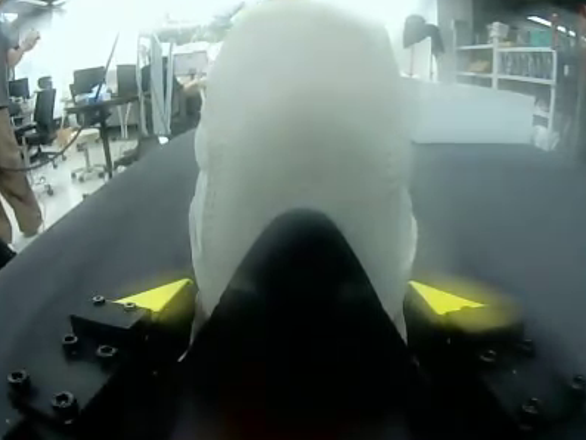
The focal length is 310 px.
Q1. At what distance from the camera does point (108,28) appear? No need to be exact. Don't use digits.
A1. Three hundred forty-four centimetres

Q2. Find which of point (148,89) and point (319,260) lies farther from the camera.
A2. Point (148,89)

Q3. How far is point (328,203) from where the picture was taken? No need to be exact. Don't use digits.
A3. Eight centimetres

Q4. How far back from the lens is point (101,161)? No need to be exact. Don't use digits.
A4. Two hundred seventy-five centimetres

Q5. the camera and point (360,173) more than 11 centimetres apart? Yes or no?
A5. No

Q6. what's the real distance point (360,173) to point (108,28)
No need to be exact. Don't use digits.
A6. Five hundred twenty centimetres

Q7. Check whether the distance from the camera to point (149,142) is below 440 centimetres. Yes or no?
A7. Yes

